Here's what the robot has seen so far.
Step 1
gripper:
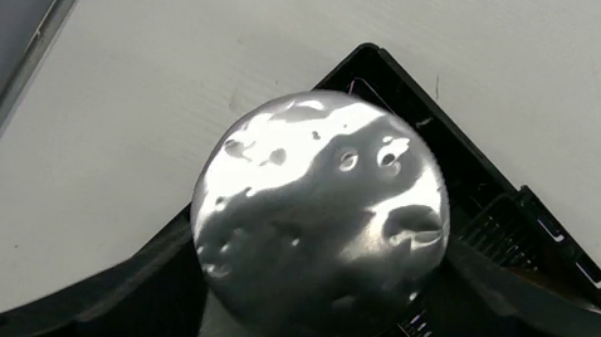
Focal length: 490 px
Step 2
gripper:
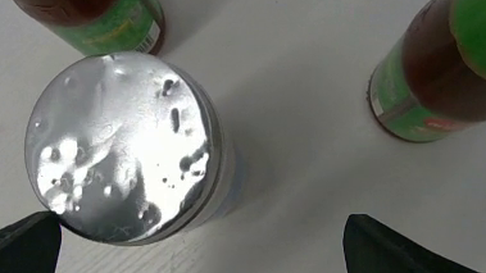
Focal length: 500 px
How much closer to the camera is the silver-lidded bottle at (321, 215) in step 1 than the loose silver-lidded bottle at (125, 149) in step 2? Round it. 4 centimeters
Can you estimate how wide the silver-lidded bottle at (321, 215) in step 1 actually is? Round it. around 5 centimeters
